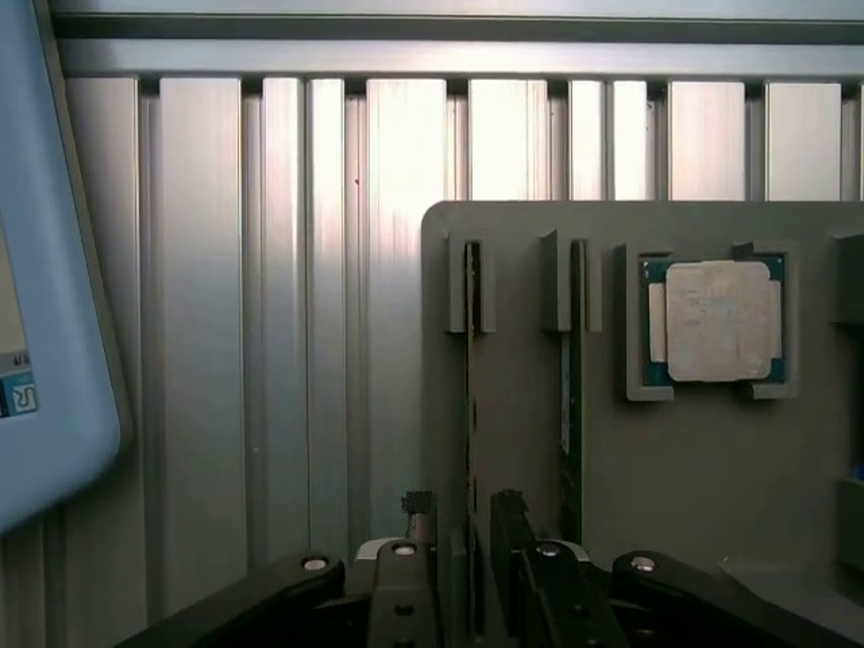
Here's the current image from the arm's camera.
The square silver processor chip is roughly 42 mm across.
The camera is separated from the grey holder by 202 mm.
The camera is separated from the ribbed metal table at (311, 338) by 207 mm.
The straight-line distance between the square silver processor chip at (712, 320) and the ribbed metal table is 149 mm.
